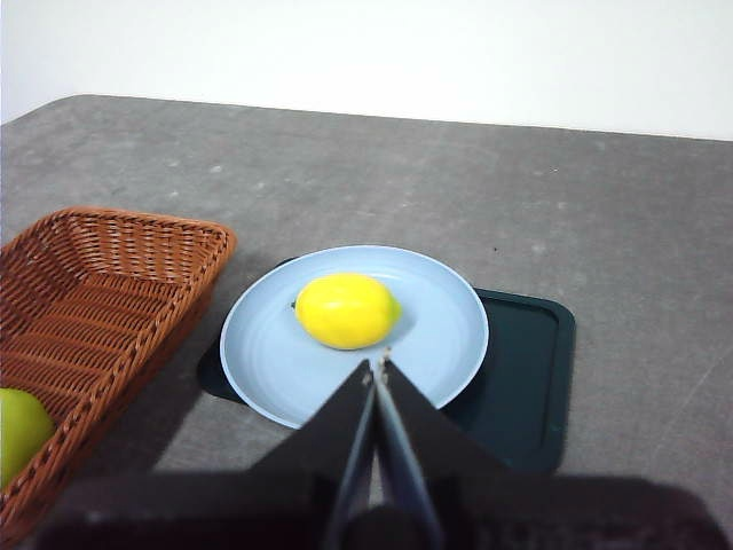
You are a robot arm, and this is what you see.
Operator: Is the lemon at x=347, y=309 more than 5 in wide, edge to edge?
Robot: no
